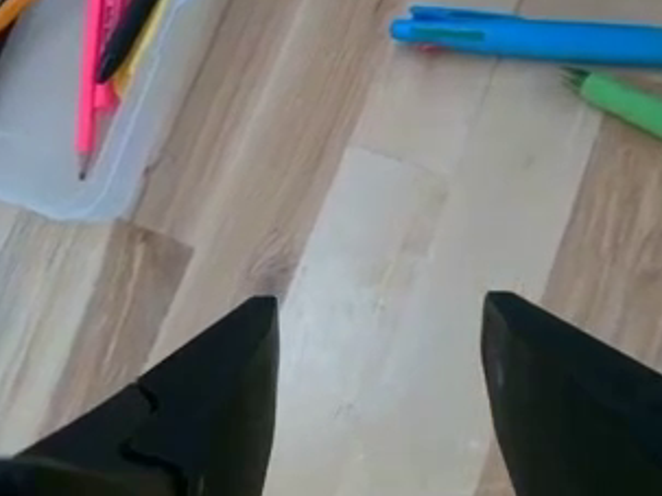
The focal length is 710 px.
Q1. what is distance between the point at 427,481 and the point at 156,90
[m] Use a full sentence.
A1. The distance separating the point at 427,481 and the point at 156,90 is roughly 0.187 meters.

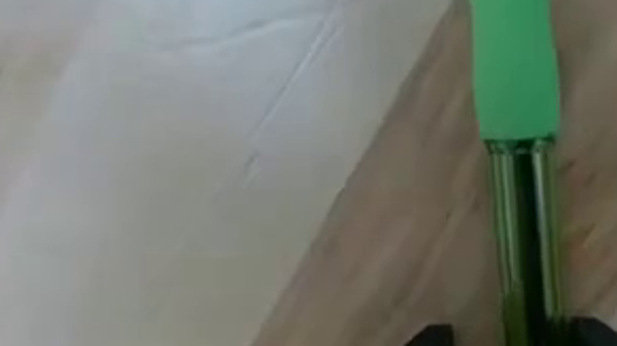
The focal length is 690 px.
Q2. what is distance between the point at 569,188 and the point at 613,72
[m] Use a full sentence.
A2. The distance separating the point at 569,188 and the point at 613,72 is roughly 0.015 meters.

